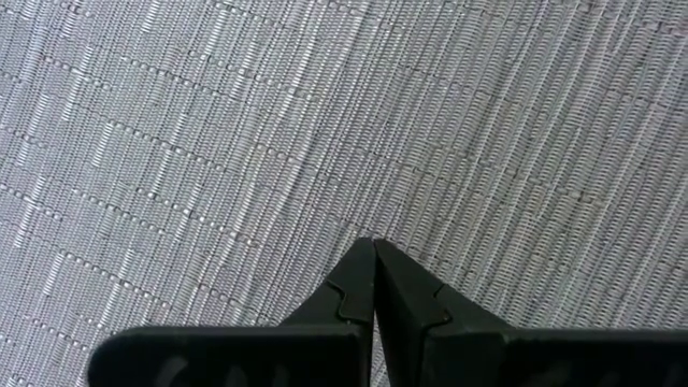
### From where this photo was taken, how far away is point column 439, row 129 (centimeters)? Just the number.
11.4

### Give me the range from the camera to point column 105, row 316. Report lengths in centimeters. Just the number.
13.3

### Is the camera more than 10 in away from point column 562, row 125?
no

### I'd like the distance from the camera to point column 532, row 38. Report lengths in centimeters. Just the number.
11.0

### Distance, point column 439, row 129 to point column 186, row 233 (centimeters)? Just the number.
9.7

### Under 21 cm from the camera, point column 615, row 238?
yes

